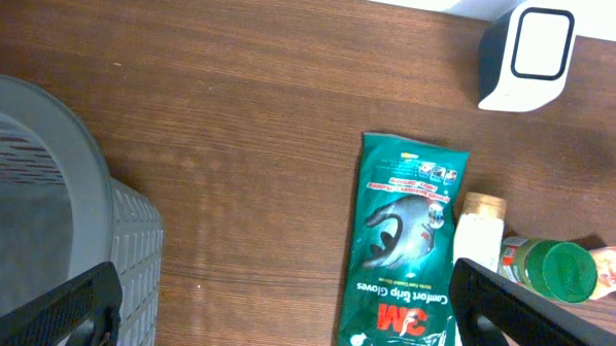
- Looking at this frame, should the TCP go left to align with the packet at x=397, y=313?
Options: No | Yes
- No
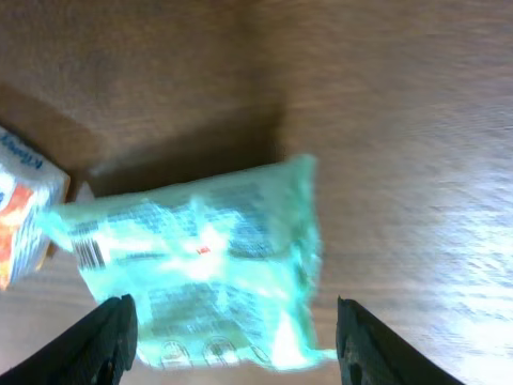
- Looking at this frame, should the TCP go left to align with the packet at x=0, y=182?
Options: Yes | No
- Yes
